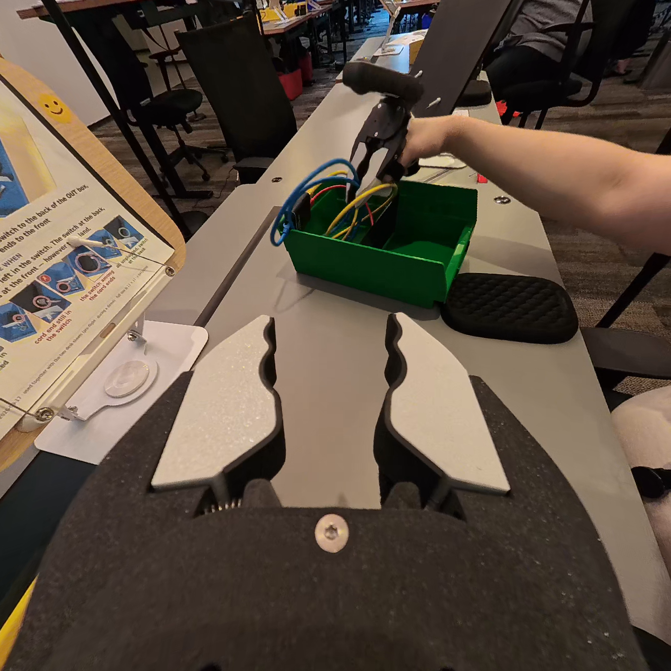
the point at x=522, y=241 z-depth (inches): 21.2
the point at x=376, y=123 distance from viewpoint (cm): 42.7
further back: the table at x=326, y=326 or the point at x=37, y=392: table at x=326, y=326
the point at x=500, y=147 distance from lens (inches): 15.4
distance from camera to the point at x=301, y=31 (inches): 146.2
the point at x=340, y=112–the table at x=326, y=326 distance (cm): 122.4
